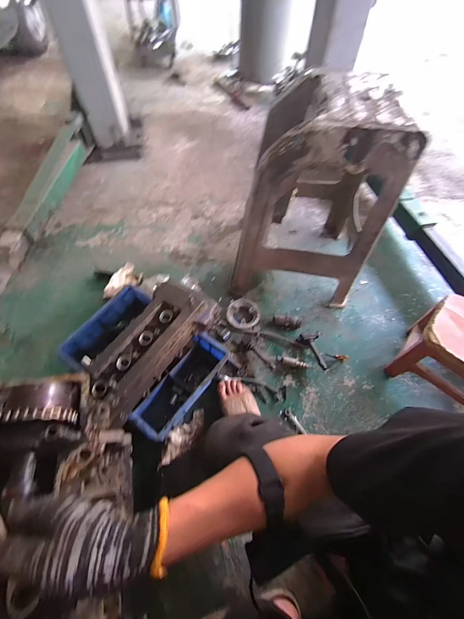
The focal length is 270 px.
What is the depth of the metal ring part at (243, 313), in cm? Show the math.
Edge pixels: (225, 315), (260, 315)
True size ≈ 12.4 cm
Size in the image = 260 - 225 = 35 px
Depth = focal length × true size / size in the image = 270 × 12.4 / 35 = 95.7 cm
